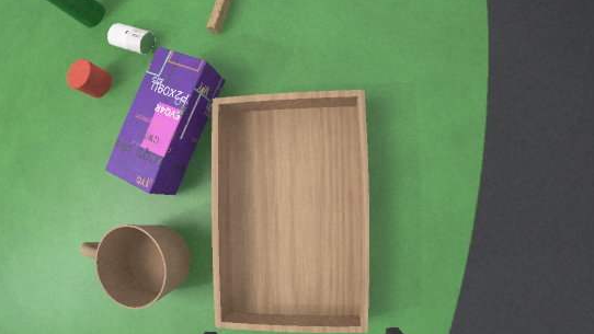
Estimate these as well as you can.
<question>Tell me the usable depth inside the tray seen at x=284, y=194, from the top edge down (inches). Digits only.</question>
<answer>1.2</answer>
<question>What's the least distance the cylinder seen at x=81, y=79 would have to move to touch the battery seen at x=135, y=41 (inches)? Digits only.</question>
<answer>1.2</answer>
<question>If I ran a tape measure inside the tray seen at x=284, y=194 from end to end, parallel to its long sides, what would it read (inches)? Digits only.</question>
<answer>7.4</answer>
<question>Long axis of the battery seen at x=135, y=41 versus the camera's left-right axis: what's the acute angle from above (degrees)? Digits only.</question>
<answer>24</answer>
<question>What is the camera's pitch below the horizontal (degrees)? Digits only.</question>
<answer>81</answer>
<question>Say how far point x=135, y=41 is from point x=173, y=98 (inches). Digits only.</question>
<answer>4.2</answer>
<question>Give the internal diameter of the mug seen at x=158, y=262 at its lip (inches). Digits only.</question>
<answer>2.8</answer>
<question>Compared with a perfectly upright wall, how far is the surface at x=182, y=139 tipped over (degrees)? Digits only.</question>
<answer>0</answer>
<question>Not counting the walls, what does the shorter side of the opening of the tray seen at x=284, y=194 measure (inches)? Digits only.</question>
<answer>4.7</answer>
